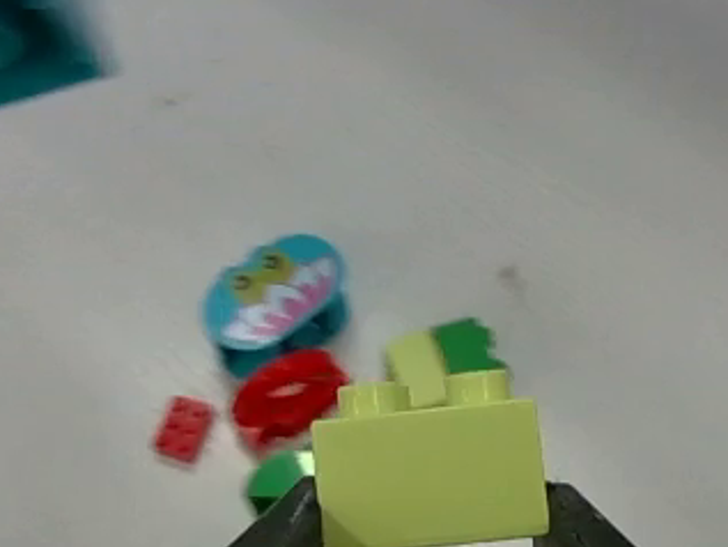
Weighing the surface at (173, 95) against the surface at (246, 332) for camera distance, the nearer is the surface at (246, 332).
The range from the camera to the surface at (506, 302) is 40.0 centimetres.
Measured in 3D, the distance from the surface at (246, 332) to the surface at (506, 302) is 11.6 centimetres.
